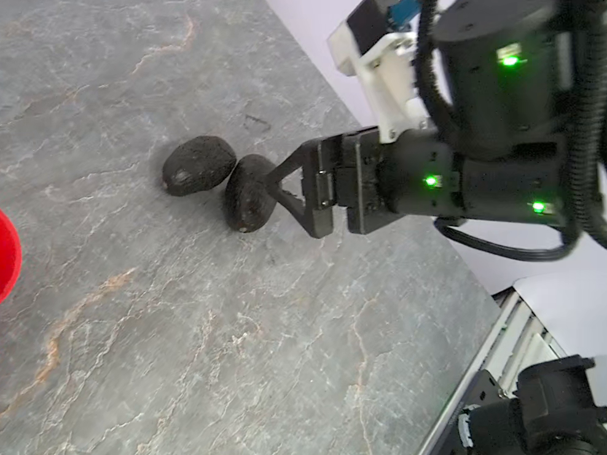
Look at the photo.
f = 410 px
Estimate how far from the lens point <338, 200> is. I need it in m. 0.311
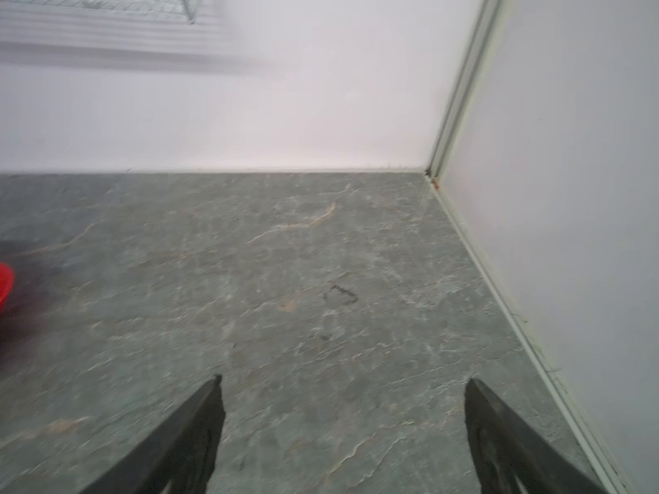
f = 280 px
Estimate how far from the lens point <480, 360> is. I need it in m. 0.346
